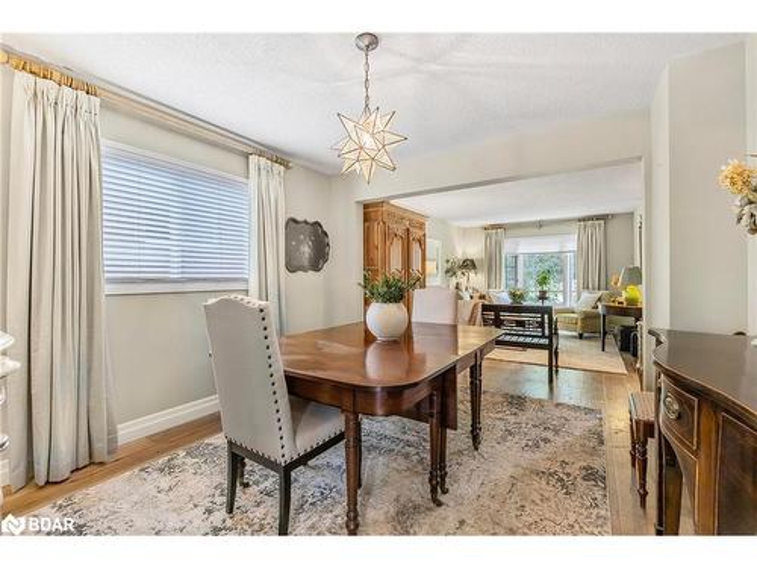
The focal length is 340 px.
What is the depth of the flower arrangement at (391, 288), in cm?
199.9
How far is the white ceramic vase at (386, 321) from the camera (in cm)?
199.2
